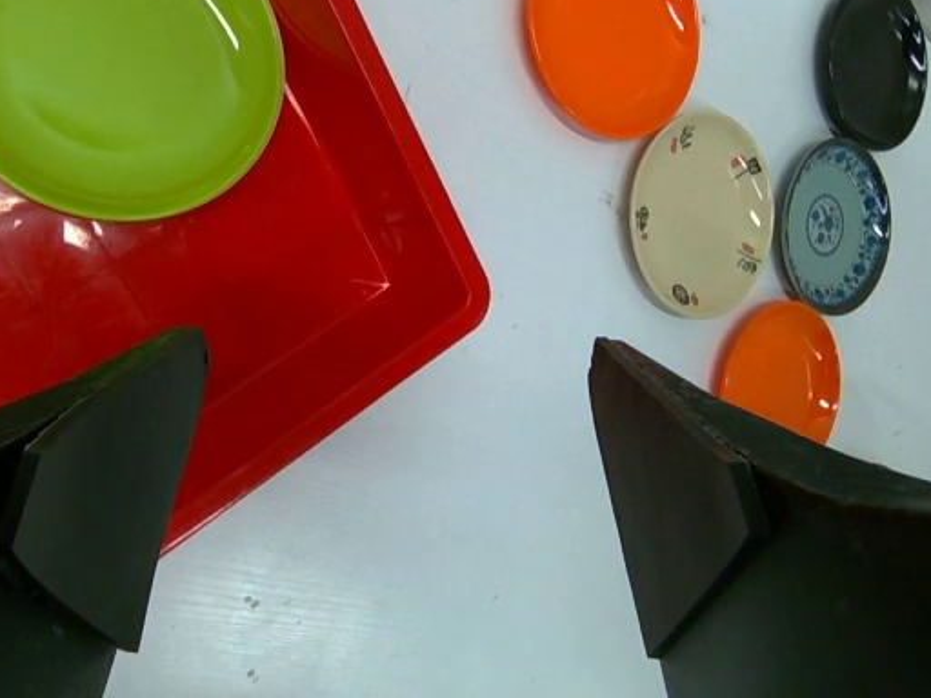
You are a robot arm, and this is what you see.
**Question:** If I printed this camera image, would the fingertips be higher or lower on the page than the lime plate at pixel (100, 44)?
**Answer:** Lower.

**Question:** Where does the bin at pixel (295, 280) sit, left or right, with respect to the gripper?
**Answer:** Left.

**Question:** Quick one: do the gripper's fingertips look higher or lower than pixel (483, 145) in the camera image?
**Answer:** Lower.

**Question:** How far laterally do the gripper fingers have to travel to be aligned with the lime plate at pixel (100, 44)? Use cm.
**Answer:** 14.2 cm left.

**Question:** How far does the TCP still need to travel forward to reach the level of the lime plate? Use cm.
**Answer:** Approx. 20.1 cm.

